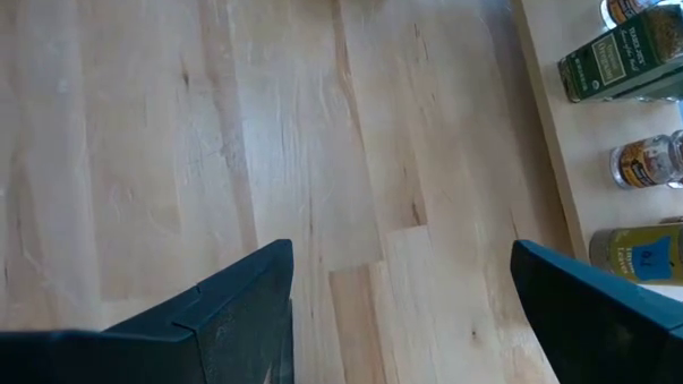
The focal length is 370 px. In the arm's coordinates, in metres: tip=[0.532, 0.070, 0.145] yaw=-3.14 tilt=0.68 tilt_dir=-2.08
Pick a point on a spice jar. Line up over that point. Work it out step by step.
Spice jar: at (660, 160)
Spot straight below the gripper: (301, 263)
Offset right in the image: about 0.271 m
Offset up in the image: about 0.083 m
Image right, in the arm's axes = (cos(yaw), sin(yaw)) = (cos(-3.14), sin(-3.14)) = (-1.000, -0.002)
Image up, in the arm's axes = (-sin(yaw), cos(yaw)) = (0.002, -1.000)
Move = offset right * image right + offset up * image up = 0.271 * (-1.000, -0.002) + 0.083 * (0.002, -1.000) = (-0.271, -0.084) m
Goal = tip + move = (0.532, 0.070) + (-0.271, -0.084) = (0.261, -0.014) m
Distance to move = sqrt((-0.271)^2 + (-0.084)^2) = 0.284 m
Lined up before moving (within 0.02 m)? 0.284 >= 0.02, so no
